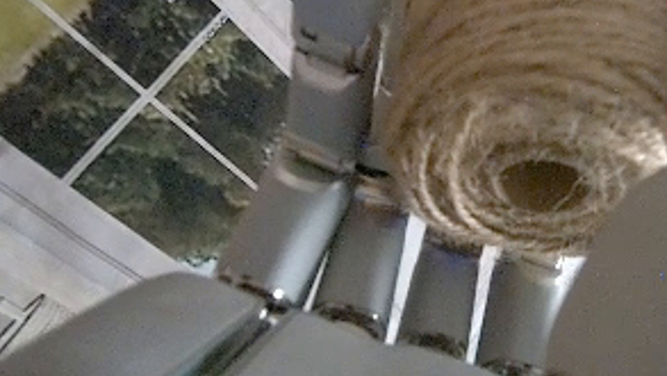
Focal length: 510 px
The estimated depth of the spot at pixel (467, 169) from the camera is 9 cm.
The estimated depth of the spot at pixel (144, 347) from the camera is 7 cm.
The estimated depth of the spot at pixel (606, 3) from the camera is 7 cm.
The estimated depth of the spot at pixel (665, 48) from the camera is 7 cm.
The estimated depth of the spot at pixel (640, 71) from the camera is 7 cm.
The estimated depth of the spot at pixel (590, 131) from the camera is 7 cm.
